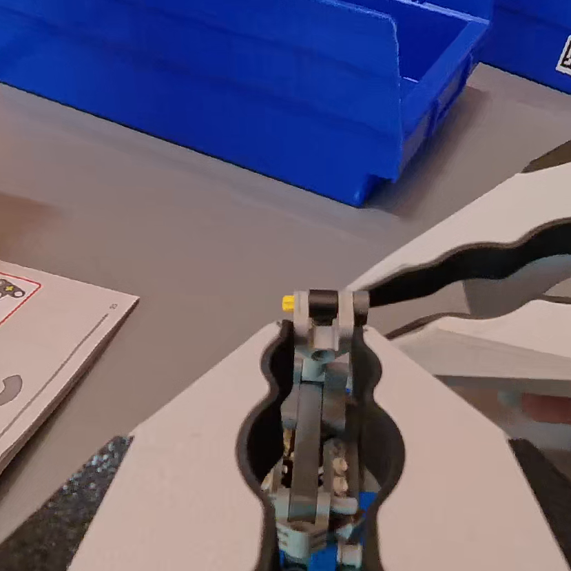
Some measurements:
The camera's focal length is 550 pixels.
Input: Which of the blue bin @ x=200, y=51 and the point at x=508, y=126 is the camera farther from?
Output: point at x=508, y=126
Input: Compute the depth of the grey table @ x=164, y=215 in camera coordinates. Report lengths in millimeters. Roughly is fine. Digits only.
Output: 320
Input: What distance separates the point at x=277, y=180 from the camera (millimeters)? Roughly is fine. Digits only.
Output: 354
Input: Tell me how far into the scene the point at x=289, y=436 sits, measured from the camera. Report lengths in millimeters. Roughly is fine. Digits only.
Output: 154
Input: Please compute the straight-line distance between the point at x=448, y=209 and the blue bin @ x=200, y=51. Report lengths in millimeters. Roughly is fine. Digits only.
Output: 162
